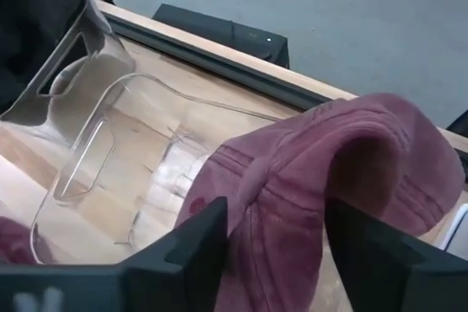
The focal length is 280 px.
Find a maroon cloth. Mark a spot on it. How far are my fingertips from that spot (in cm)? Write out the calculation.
Where the fingertips would meet: at (277, 205), depth ≈ 10.9 cm
Maroon cloth: at (361, 152), depth ≈ 10.2 cm
Forward = object depth - fingertip depth = 10.2 - 10.9 = -0.7 cm
Right of the fingertips ≈ 3.0 cm
Down from the fingertips ≈ -2.0 cm
Distance = √(forward² + right² + down²) = √((-0.7)² + 3.0² + (-2.0)²) = 3.7 cm
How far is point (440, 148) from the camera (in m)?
0.119
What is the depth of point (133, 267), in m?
0.038
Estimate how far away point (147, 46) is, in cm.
39.3
